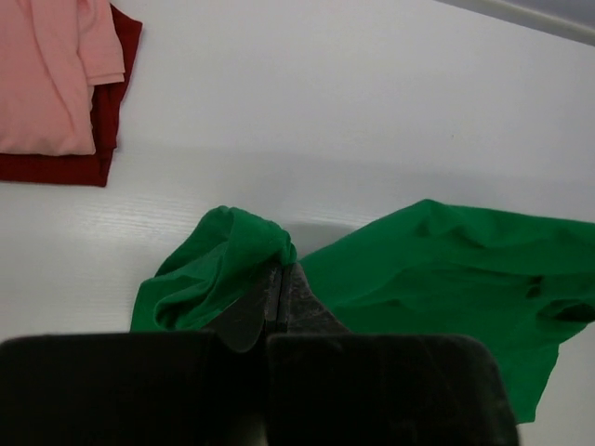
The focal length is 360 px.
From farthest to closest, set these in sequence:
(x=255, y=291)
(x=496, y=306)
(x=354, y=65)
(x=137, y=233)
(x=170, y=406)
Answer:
(x=354, y=65) → (x=137, y=233) → (x=496, y=306) → (x=255, y=291) → (x=170, y=406)

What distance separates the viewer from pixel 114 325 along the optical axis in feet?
1.212

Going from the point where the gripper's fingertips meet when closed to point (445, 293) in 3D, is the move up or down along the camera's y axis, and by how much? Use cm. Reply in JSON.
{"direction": "down", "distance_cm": 4.3}

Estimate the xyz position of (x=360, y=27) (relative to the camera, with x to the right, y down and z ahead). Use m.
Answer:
(0.078, -0.260, 0.467)

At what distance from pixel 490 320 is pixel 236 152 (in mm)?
319

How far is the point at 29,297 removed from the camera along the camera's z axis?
0.351 m

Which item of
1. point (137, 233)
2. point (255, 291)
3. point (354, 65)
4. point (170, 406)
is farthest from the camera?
point (354, 65)

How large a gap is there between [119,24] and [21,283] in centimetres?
28.0

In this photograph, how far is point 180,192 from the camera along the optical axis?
395 mm

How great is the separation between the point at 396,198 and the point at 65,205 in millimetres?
373

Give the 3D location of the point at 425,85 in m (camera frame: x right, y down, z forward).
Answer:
(0.169, -0.192, 0.486)

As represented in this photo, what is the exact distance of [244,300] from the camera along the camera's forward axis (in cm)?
10.2

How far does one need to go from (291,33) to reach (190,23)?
0.119 m

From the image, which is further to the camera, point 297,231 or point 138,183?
point 297,231

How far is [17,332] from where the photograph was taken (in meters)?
0.343

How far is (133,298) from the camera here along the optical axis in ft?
1.228

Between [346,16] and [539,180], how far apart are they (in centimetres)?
36.0

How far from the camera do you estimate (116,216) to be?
37.7 centimetres

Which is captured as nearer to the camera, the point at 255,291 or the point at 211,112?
the point at 255,291

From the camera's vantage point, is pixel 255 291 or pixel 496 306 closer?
pixel 255 291

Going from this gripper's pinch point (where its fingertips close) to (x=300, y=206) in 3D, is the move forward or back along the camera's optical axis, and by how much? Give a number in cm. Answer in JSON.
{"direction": "forward", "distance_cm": 28.0}

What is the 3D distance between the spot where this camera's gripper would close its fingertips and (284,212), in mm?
277

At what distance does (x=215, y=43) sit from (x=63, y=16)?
148 millimetres

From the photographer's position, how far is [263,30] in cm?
43.3

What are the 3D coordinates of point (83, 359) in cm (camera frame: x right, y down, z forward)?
(-2.0, 1.2, 3.3)

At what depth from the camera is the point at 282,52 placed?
437 millimetres

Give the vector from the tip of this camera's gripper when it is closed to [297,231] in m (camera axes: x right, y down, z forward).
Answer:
(0.002, -0.012, 0.276)
